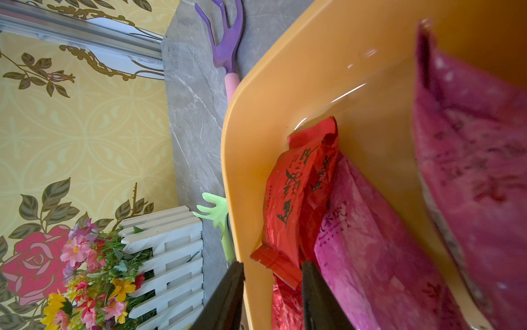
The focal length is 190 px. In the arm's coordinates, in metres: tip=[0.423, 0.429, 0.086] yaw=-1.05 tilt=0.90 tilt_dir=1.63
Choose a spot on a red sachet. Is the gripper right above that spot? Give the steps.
Red sachet: pixel (297, 189)
Spot straight below the gripper: (300, 253)
Offset right in the picture ≈ -0.008 m
Offset up in the picture ≈ 0.034 m
Picture right, in the arm's axes = (cos(yaw), sin(yaw)) = (cos(-1.05), sin(-1.05)) = (0.498, -0.867)
Picture up, in the arm's axes = (-sin(yaw), cos(yaw)) = (0.867, 0.498)
Move = offset right × picture right + offset up × picture up = -0.008 × (0.498, -0.867) + 0.034 × (0.867, 0.498) = (0.025, 0.024) m
New position = tip + move = (0.423, 0.429) + (0.025, 0.024) = (0.448, 0.453) m
Distance to move = √(0.025² + 0.024²) = 0.035 m
Lined up (within 0.02 m)? 0.035 ≥ 0.02, so no
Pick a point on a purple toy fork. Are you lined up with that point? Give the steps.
Purple toy fork: pixel (224, 52)
Spot straight below the gripper: (300, 253)
Offset right in the picture ≈ -0.158 m
Offset up in the picture ≈ 0.169 m
Picture right, in the arm's axes = (cos(yaw), sin(yaw)) = (cos(-1.05), sin(-1.05)) = (0.498, -0.867)
Picture up, in the arm's axes = (-sin(yaw), cos(yaw)) = (0.867, 0.498)
Move = offset right × picture right + offset up × picture up = -0.158 × (0.498, -0.867) + 0.169 × (0.867, 0.498) = (0.068, 0.221) m
New position = tip + move = (0.423, 0.429) + (0.068, 0.221) = (0.491, 0.650) m
Distance to move = √(0.068² + 0.221²) = 0.231 m
Lined up (within 0.02 m)? 0.231 ≥ 0.02, so no
